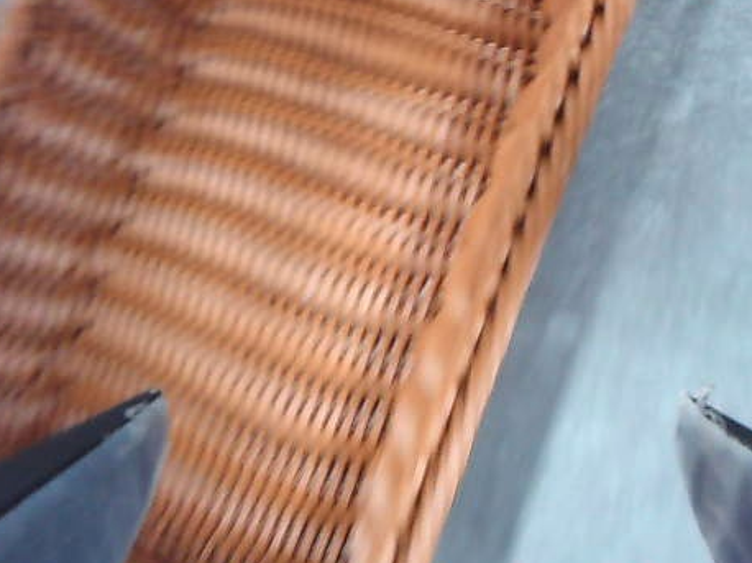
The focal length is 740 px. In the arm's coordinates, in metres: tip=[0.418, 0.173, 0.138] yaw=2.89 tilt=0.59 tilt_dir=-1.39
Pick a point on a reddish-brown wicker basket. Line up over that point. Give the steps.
Reddish-brown wicker basket: at (258, 171)
Going straight down, the gripper lands at: (530, 400)
Gap right in the image ≈ -0.096 m
Gap up in the image ≈ 0.082 m
Image right, in the arm's axes = (cos(yaw), sin(yaw)) = (cos(2.89), sin(2.89)) = (-0.969, 0.249)
Image up, in the arm's axes = (-sin(yaw), cos(yaw)) = (-0.249, -0.969)
Move = gap right × image right + gap up × image up = -0.096 × (-0.969, 0.249) + 0.082 × (-0.249, -0.969) = (0.073, -0.103) m
New position = tip + move = (0.418, 0.173) + (0.073, -0.103) = (0.491, 0.070) m
Length of the move = √(0.073² + (-0.103)²) = 0.126 m
Lined up already (within 0.02 m)? 0.126 ≥ 0.02, so no
